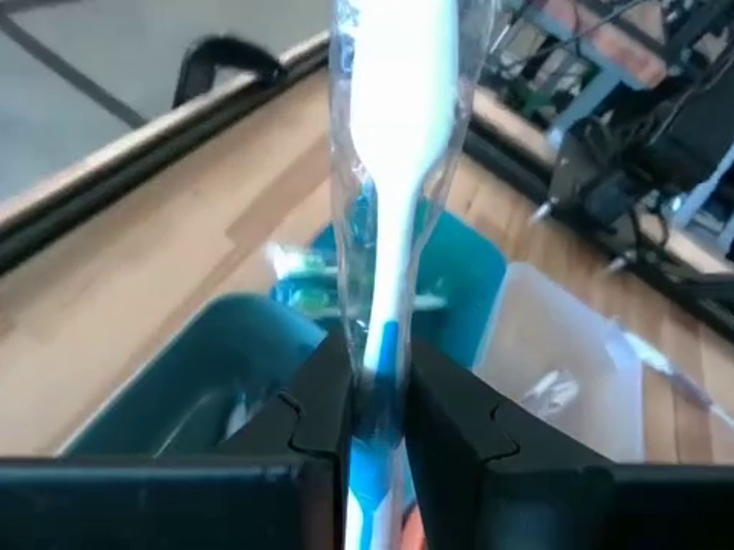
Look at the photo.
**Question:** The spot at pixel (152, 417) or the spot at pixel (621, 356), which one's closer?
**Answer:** The spot at pixel (152, 417).

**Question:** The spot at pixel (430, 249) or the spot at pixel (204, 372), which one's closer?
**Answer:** The spot at pixel (204, 372).

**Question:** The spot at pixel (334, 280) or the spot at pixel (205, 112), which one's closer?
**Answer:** The spot at pixel (334, 280).

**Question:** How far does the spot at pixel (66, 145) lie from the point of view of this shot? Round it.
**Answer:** Roughly 1.38 metres.

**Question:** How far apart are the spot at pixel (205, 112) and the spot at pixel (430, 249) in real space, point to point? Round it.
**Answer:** Roughly 0.23 metres.

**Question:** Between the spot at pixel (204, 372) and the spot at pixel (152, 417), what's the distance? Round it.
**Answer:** Roughly 0.04 metres.

